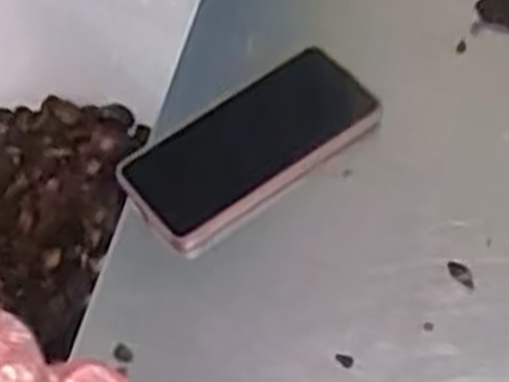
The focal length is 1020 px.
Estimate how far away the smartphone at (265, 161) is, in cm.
62.4
